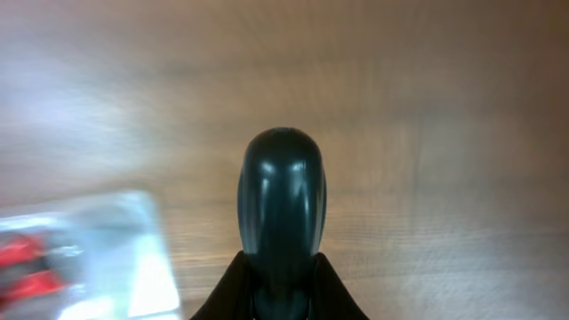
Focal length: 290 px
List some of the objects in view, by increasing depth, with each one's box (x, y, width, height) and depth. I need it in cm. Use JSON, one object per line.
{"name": "red object", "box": [0, 236, 44, 32], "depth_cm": 17.8}
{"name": "clear plastic container", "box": [0, 191, 181, 129], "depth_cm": 18.3}
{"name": "red object", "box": [0, 270, 65, 39], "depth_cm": 18.6}

